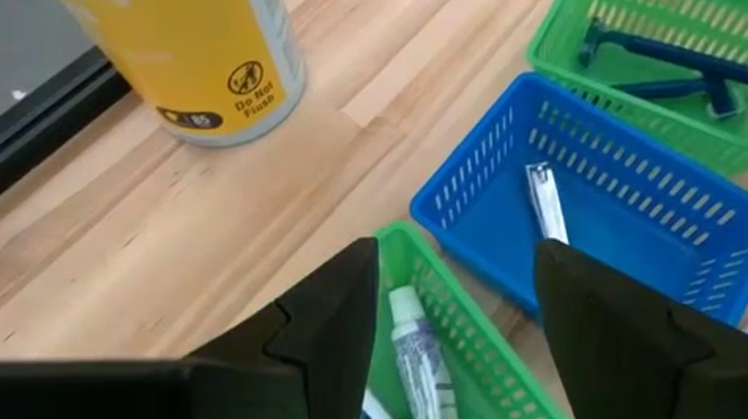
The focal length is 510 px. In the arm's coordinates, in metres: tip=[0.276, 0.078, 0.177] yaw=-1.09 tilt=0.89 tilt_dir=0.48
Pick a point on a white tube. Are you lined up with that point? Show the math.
White tube: pixel (425, 374)
Going straight down, the gripper lands at: (435, 385)
Error right in the image ~ -0.005 m
Error up in the image ~ 0.005 m
Image right, in the arm's axes = (cos(yaw), sin(yaw)) = (cos(-1.09), sin(-1.09)) = (0.462, -0.887)
Image up, in the arm's axes = (-sin(yaw), cos(yaw)) = (0.887, 0.462)
Move = error right * image right + error up * image up = -0.005 * (0.462, -0.887) + 0.005 * (0.887, 0.462) = (0.002, 0.007) m
Target = tip + move = (0.276, 0.078) + (0.002, 0.007) = (0.278, 0.085) m
Length of the move = sqrt(0.002**2 + 0.007**2) = 0.007 m
Lined up (within 0.02 m)? 0.007 < 0.02, so yes
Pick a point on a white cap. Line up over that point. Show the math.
White cap: pixel (406, 307)
Going straight down, the gripper lands at: (435, 385)
Error right in the image ~ -0.015 m
Error up in the image ~ 0.039 m
Image right, in the arm's axes = (cos(yaw), sin(yaw)) = (cos(-1.09), sin(-1.09)) = (0.462, -0.887)
Image up, in the arm's axes = (-sin(yaw), cos(yaw)) = (0.887, 0.462)
Move = error right * image right + error up * image up = -0.015 * (0.462, -0.887) + 0.039 * (0.887, 0.462) = (0.028, 0.031) m
Target = tip + move = (0.276, 0.078) + (0.028, 0.031) = (0.304, 0.109) m
Length of the move = sqrt(0.028**2 + 0.031**2) = 0.042 m
Lined up before moving (within 0.02 m)? 0.042 >= 0.02, so no
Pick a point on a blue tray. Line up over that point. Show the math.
Blue tray: pixel (666, 221)
Going straight down, the gripper lands at: (435, 385)
Error right in the image ~ 0.136 m
Error up in the image ~ 0.089 m
Image right, in the arm's axes = (cos(yaw), sin(yaw)) = (cos(-1.09), sin(-1.09)) = (0.462, -0.887)
Image up, in the arm's axes = (-sin(yaw), cos(yaw)) = (0.887, 0.462)
Move = error right * image right + error up * image up = 0.136 * (0.462, -0.887) + 0.089 * (0.887, 0.462) = (0.142, -0.080) m
Target = tip + move = (0.276, 0.078) + (0.142, -0.080) = (0.418, -0.002) m
Length of the move = sqrt(0.142**2 + (-0.080)**2) = 0.163 m
Lined up before moving (within 0.02 m)? 0.163 >= 0.02, so no
